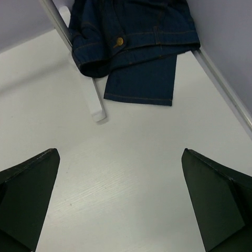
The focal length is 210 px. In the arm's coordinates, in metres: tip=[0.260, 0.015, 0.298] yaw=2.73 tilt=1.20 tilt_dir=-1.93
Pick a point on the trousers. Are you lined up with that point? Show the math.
Trousers: pixel (143, 83)
Where the gripper would land if lowered vertically: (141, 182)
Offset right in the image ≈ 0.012 m
Offset up in the image ≈ 0.231 m
Image right, in the arm's axes = (cos(yaw), sin(yaw)) = (cos(2.73), sin(2.73)) = (-0.916, 0.400)
Image up, in the arm's axes = (-sin(yaw), cos(yaw)) = (-0.400, -0.916)
Move = offset right × image right + offset up × image up = 0.012 × (-0.916, 0.400) + 0.231 × (-0.400, -0.916) = (-0.103, -0.207) m
Goal = tip + move = (0.260, 0.015) + (-0.103, -0.207) = (0.157, -0.192) m
Length of the move = √((-0.103)² + (-0.207)²) = 0.231 m
Lined up (within 0.02 m)? 0.231 ≥ 0.02, so no
